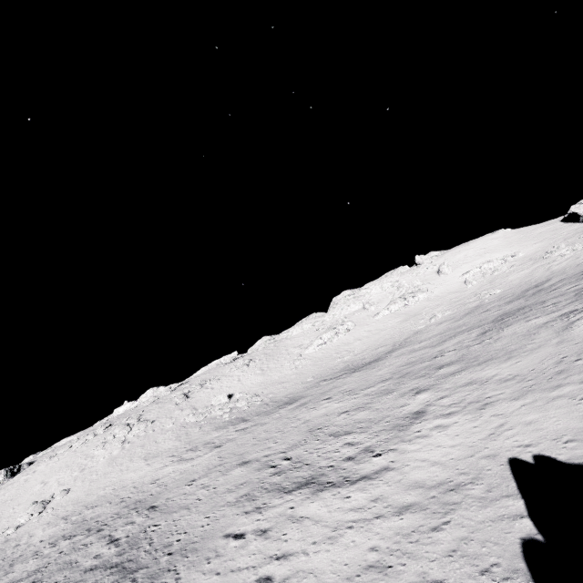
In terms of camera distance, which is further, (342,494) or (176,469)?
(176,469)

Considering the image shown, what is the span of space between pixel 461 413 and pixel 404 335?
97.7 feet

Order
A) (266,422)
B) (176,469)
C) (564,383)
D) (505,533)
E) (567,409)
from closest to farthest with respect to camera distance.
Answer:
(505,533) < (567,409) < (564,383) < (176,469) < (266,422)

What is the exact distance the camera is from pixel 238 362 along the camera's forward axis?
59.8 meters

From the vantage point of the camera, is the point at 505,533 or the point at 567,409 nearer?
the point at 505,533

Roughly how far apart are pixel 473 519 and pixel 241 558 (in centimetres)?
907

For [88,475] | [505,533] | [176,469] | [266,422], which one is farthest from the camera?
[88,475]

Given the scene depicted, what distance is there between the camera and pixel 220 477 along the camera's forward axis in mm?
20344

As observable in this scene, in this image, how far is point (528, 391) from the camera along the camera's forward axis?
48.3 feet

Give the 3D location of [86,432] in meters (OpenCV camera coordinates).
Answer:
(-36.99, 25.45, 52.72)

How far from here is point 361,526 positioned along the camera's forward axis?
37.0ft

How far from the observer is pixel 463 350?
2438 centimetres

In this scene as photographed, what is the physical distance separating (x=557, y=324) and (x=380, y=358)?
790 inches

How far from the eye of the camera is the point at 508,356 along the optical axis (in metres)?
19.2

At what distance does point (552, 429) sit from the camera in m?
11.7

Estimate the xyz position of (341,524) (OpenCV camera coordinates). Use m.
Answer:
(2.01, 9.43, 11.80)

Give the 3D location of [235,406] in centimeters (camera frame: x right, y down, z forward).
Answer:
(-775, 1595, 4034)

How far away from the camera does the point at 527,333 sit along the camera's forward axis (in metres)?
21.0

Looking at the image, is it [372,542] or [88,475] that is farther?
[88,475]

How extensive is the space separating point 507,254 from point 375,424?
175 feet

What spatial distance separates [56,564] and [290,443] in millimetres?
15350

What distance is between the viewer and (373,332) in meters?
52.9

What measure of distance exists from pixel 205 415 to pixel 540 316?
38.2 meters
